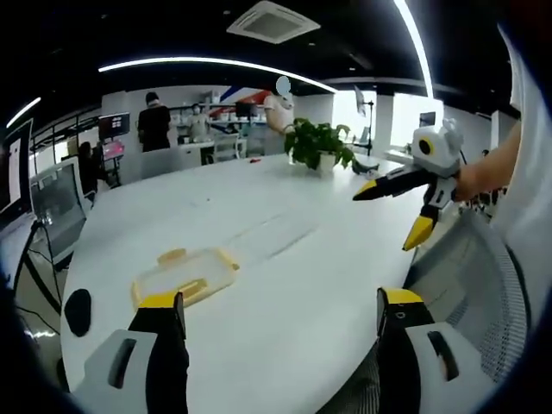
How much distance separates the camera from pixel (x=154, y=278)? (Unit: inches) 10.2
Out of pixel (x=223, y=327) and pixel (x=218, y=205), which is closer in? pixel (x=223, y=327)
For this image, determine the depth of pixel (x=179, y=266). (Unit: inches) 11.7
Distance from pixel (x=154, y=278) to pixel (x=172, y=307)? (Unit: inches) 10.4
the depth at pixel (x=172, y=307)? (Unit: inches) 2.9
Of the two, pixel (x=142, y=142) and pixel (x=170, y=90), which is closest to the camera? pixel (x=142, y=142)
